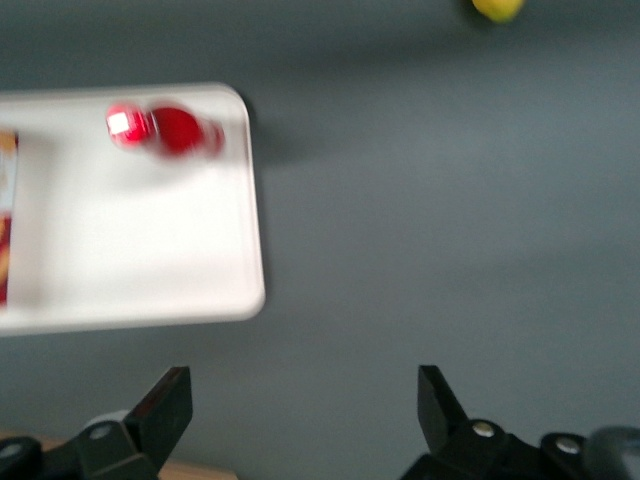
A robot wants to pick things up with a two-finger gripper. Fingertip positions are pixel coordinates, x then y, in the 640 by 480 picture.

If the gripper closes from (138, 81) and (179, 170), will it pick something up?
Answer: Yes

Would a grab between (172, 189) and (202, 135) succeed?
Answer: No

